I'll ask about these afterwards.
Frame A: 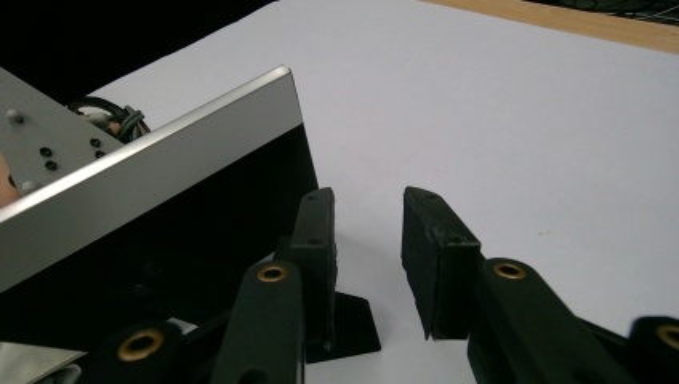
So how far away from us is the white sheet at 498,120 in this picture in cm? The depth of the white sheet at 498,120 is 31.5 centimeters.
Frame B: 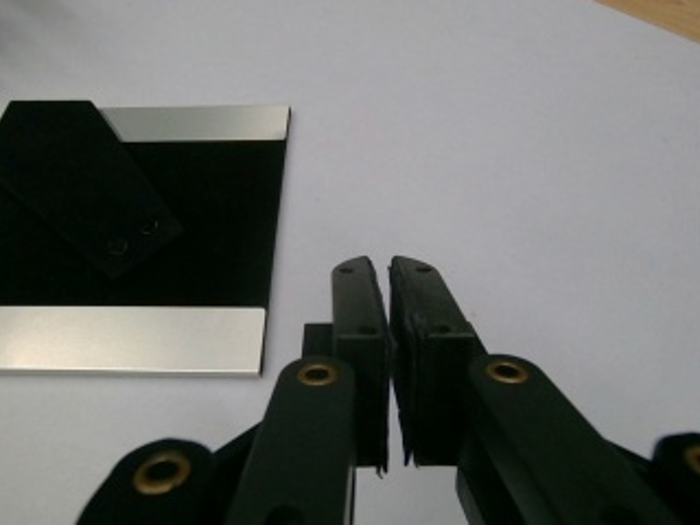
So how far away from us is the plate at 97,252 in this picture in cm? The distance between the lens and the plate at 97,252 is 22.0 centimeters.
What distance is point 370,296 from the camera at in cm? The depth of point 370,296 is 8.9 centimeters.
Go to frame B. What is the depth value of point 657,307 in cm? The estimated depth of point 657,307 from the camera is 20.9 centimeters.
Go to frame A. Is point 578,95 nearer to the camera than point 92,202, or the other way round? Between point 92,202 and point 578,95, the lens is nearest to point 92,202.
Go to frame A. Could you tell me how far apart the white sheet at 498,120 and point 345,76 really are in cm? Straight-line distance, the white sheet at 498,120 to point 345,76: 18.6 centimeters.
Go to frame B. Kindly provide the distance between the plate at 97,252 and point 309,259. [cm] The direct distance between the plate at 97,252 and point 309,259 works out to 10.0 centimeters.
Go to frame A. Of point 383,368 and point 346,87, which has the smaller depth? Looking at point 383,368 and point 346,87, what sits nearer the lens is point 383,368.
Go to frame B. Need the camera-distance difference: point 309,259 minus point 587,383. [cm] Compared with point 587,383, point 309,259 is farther from the lens by 3.1 centimeters.
